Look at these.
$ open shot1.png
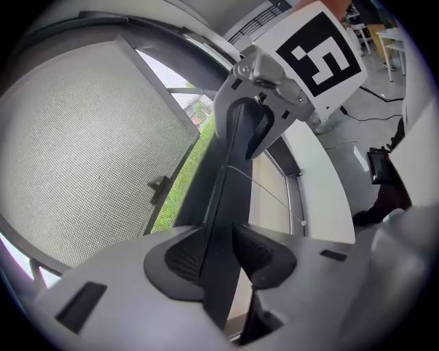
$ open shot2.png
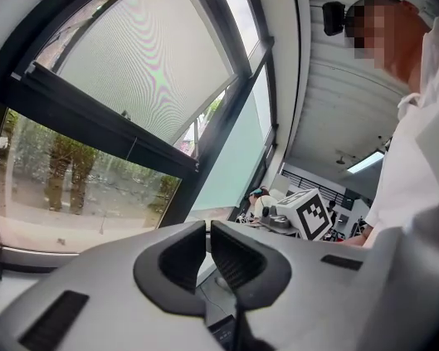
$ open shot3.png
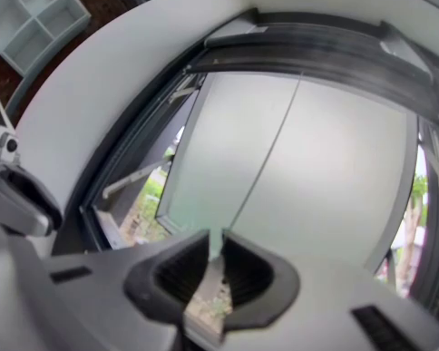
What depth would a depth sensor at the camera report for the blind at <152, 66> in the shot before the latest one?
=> 435 mm, roughly.
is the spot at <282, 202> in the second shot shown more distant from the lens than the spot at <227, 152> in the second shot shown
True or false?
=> False.
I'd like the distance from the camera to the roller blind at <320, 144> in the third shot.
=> Somewhere near 355 mm.
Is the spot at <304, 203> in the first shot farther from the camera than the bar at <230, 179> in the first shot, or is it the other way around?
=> The spot at <304, 203> in the first shot is more distant.
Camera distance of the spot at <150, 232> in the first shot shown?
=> Somewhere near 290 mm.
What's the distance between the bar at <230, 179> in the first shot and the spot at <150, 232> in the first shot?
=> I'd say 349 mm.
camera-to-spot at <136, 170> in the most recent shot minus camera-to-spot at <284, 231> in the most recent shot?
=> The spot at <136, 170> in the most recent shot sits 76 mm further back.
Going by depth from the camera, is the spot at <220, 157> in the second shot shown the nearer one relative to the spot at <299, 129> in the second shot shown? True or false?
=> True.
